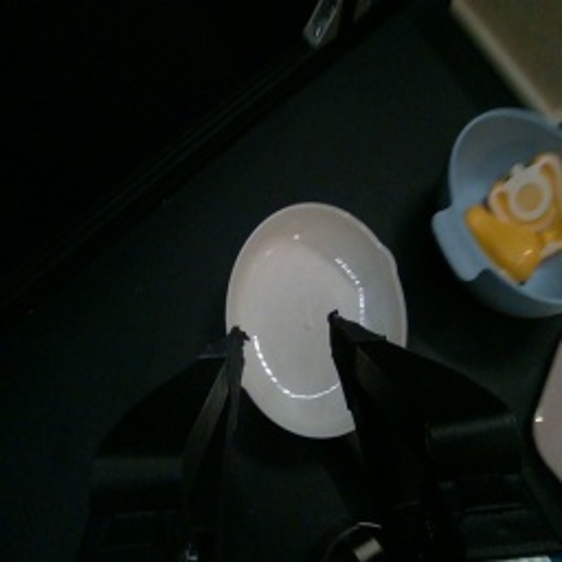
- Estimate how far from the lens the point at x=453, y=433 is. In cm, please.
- 7.2 centimeters
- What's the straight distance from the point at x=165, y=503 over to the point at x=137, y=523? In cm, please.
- 0.6 centimeters
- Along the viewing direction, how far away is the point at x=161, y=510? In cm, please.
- 6.9 centimeters
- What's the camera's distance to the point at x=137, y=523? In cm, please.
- 6.8 centimeters
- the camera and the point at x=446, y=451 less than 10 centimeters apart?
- yes
